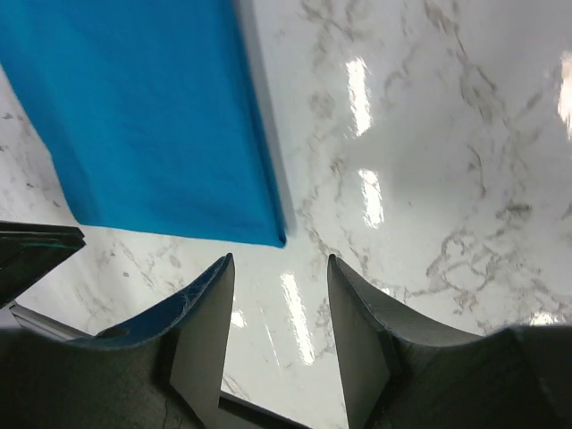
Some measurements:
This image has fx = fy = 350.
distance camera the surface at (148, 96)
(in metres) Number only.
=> 0.210
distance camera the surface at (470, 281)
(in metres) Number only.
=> 0.171
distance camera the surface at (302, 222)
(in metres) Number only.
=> 0.207
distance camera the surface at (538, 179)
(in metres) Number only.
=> 0.136
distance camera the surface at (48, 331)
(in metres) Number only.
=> 0.599
